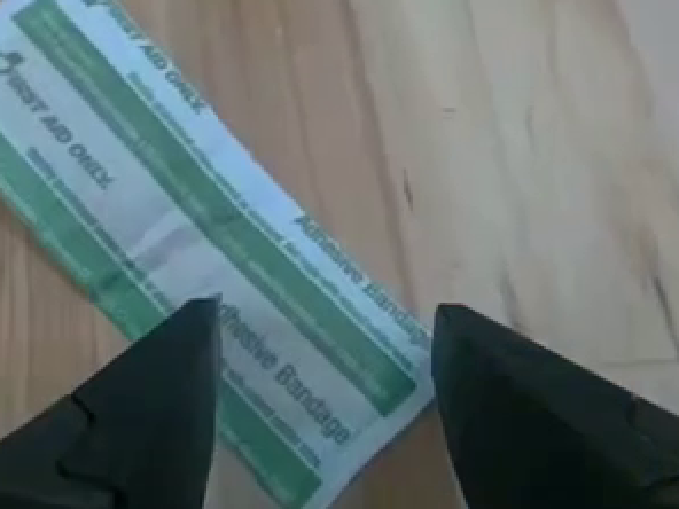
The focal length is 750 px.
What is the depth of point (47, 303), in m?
0.108
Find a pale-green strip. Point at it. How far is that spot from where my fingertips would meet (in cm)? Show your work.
Where the fingertips would meet: pixel (328, 331), depth ~ 10.9 cm
Pale-green strip: pixel (370, 370), depth ~ 10.7 cm
Forward = object depth - fingertip depth = 10.7 - 10.9 = -0.2 cm
Right of the fingertips ~ 0.6 cm
Down from the fingertips ~ 0.5 cm
Distance = sqrt(forward**2 + right**2 + down**2) = sqrt((-0.2)**2 + 0.6**2 + 0.5**2) = 0.8 cm
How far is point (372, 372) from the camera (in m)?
0.107
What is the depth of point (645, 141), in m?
0.129
